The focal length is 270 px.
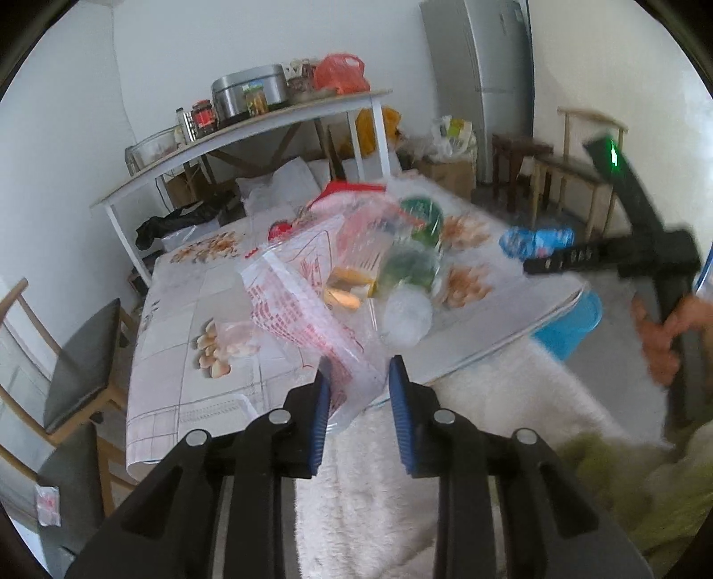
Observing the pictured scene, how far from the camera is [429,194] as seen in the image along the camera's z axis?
526 mm

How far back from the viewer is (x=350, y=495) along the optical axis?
0.169 meters

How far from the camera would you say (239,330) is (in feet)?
1.019

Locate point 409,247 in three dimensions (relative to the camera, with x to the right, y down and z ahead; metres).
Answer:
(0.050, -0.049, 0.251)

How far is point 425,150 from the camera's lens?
147.7cm

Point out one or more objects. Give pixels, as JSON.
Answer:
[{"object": "clear bag", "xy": [312, 312]}]

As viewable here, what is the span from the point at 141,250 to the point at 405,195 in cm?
121.6

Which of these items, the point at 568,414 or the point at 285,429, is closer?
the point at 285,429

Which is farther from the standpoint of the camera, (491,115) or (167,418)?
(491,115)

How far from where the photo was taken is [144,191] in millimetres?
1223

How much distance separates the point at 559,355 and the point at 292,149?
200.9cm

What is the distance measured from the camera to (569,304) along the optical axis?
0.246 m

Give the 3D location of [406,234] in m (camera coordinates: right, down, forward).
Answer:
(0.051, -0.068, 0.274)

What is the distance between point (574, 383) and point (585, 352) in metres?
0.674

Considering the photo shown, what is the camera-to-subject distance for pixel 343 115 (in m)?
1.726

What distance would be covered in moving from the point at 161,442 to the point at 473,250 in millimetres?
444

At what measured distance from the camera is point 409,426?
7.8 centimetres

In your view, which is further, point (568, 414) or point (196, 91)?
point (196, 91)
